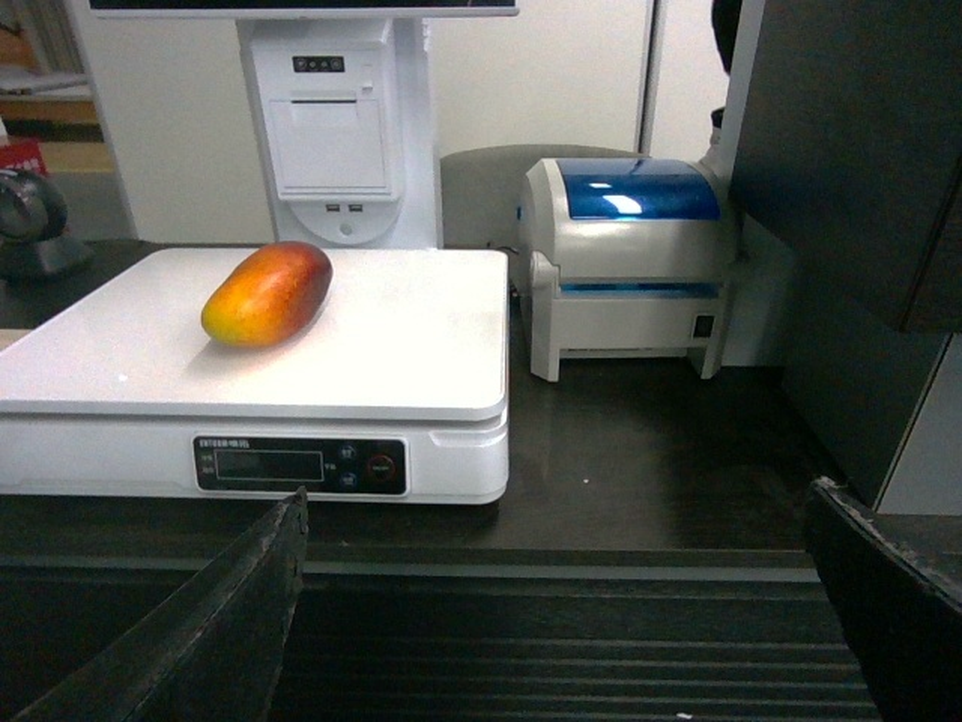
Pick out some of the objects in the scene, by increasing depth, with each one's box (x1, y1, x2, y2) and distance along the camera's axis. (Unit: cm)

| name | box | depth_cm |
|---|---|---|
| dark gray cabinet | [732, 0, 962, 332] | 32.1 |
| orange mango | [201, 241, 334, 347] | 40.5 |
| white digital scale | [0, 248, 508, 504] | 47.5 |
| white receipt printer | [519, 158, 737, 381] | 49.5 |

